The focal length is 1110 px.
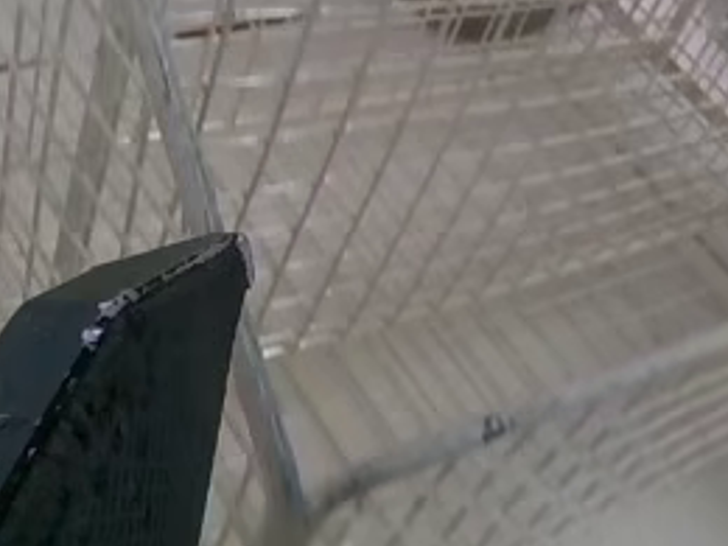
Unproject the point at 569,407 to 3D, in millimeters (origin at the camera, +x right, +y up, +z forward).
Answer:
(31, -20, 168)

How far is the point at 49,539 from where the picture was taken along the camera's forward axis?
68 millimetres

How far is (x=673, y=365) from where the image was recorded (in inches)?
7.31

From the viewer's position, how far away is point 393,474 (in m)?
0.143

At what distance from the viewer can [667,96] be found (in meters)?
0.403

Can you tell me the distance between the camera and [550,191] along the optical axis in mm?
345

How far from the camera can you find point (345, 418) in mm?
265

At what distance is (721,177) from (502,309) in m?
0.127

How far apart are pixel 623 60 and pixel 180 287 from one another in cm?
34.9

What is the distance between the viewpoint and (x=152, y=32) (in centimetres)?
14.1

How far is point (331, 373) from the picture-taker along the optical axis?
27.2cm

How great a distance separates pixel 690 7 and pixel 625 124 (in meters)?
0.072

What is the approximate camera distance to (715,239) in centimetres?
35.8

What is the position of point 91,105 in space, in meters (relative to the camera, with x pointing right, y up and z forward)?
(-0.038, 0.024, 0.159)

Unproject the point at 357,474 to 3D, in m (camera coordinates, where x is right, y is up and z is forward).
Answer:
(-0.001, -0.025, 0.141)
